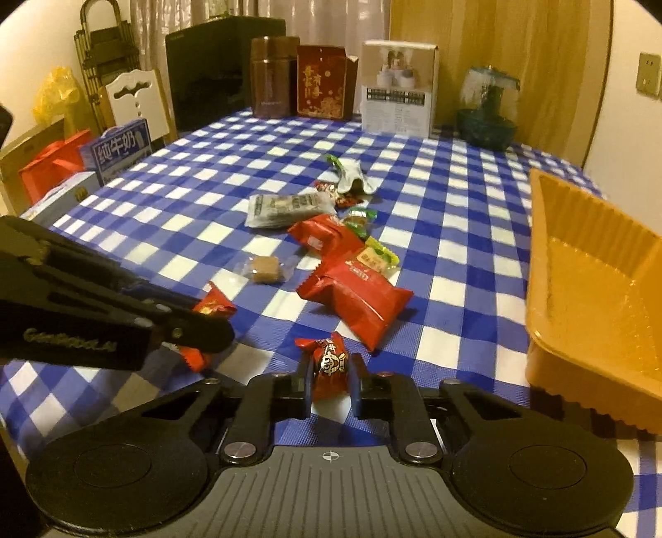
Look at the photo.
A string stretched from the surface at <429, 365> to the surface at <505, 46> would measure 0.670 m.
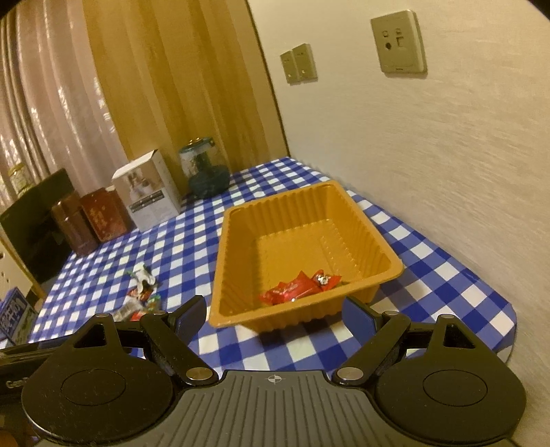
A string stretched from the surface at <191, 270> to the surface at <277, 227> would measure 0.178 m.
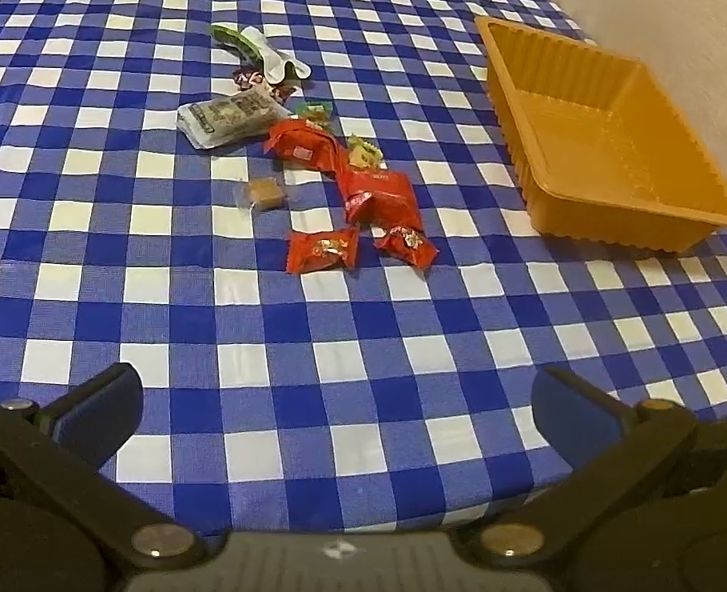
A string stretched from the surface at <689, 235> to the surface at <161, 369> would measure 0.408 m.
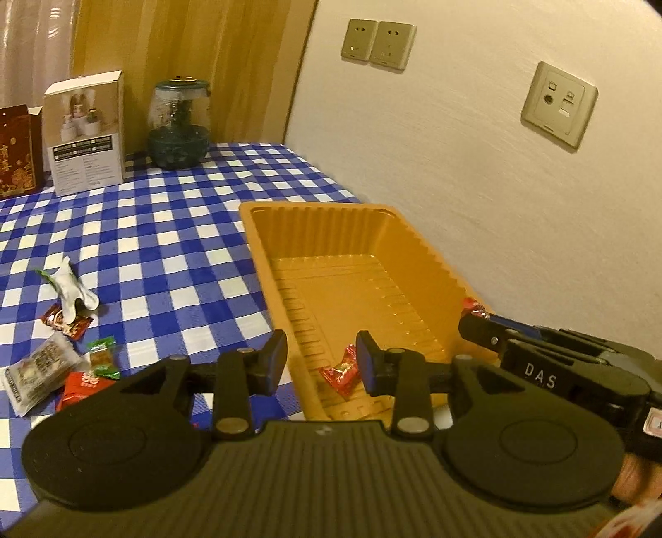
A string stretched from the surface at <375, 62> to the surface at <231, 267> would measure 0.418 m.
